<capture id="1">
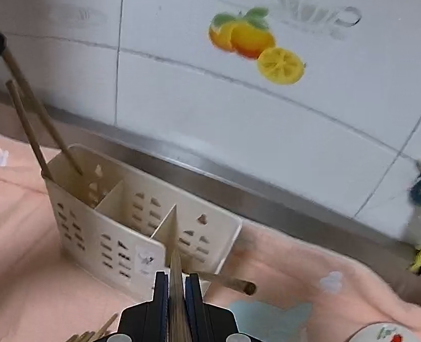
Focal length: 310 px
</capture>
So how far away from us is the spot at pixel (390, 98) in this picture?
about 0.266 meters
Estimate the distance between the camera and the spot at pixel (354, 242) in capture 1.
about 0.357 meters
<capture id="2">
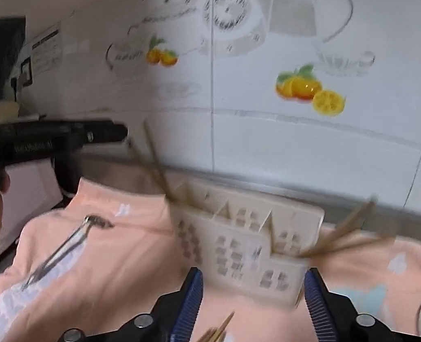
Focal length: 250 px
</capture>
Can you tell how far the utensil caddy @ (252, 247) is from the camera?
about 0.271 meters
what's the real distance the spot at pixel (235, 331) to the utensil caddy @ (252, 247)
about 0.127 meters
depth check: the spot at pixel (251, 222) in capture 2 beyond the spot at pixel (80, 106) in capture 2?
no
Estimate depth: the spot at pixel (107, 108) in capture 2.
about 0.496 meters
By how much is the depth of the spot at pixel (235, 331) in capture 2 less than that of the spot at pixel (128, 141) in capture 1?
0.099 meters
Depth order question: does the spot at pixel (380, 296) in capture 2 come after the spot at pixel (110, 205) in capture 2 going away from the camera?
no
